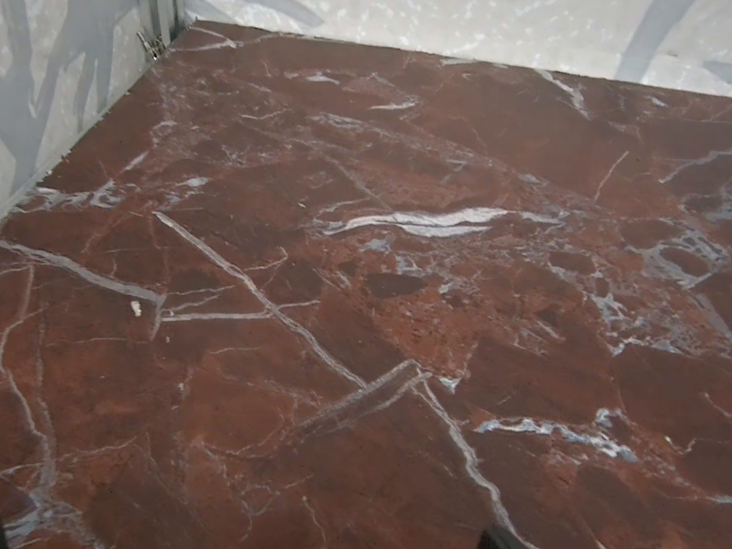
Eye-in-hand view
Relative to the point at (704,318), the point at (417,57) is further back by 139mm.
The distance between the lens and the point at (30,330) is 188mm.
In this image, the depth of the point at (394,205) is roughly 282mm.
